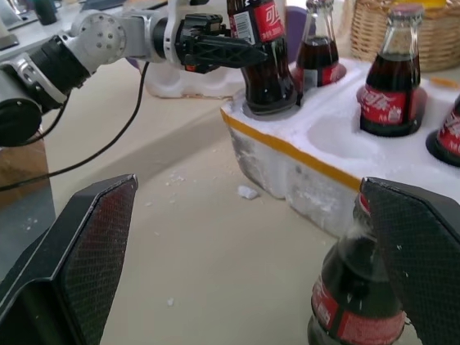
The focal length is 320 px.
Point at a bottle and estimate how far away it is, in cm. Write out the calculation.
Position in the image: (392, 106)
Edges: (388, 13), (392, 136)
Size in pixels = √((392 − 388)² + (136 − 13)²) = 123 px
Physical size ≈ 10.9 cm
Depth = focal length × physical size ÷ size in pixels = 320 × 10.9 ÷ 123 = 28.4 cm
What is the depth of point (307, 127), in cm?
31.2
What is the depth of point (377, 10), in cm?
50.5
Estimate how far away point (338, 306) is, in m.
0.18
